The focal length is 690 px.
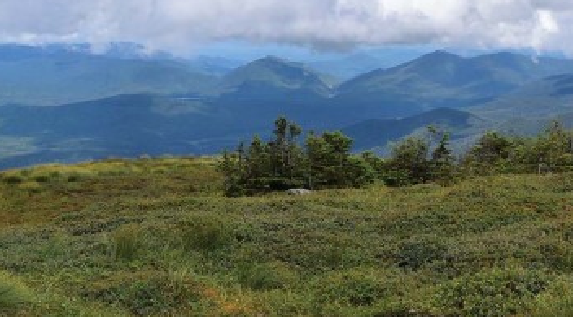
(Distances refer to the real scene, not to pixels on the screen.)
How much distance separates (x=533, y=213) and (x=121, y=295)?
35.1ft

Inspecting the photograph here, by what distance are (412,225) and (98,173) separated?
41.7 m

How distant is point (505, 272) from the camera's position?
33.6ft

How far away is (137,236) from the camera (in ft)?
50.1

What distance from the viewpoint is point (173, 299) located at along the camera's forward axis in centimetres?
1108

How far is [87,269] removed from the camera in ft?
44.8

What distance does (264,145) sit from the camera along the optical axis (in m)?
40.0

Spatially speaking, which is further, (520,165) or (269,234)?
(520,165)

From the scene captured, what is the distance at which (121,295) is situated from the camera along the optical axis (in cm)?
1138

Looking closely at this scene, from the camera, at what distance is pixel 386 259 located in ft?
45.8

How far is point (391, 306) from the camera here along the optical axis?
10.2m

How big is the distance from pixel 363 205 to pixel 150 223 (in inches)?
267

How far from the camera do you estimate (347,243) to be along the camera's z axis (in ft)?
49.7

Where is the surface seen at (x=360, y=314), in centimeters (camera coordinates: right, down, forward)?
(112, 238, 1032)

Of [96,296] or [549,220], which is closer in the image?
[96,296]

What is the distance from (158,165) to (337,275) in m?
51.6

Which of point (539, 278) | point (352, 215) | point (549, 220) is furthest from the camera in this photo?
point (352, 215)

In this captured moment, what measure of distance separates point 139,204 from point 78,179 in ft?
91.3

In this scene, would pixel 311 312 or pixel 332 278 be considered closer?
pixel 311 312

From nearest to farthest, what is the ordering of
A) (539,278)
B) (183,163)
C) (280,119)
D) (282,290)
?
(539,278)
(282,290)
(280,119)
(183,163)

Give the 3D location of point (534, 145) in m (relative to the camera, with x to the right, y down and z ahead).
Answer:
(15.75, -0.90, 42.31)

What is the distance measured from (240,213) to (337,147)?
20.2 m

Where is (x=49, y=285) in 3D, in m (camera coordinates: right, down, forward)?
(-3.78, 2.09, 11.85)
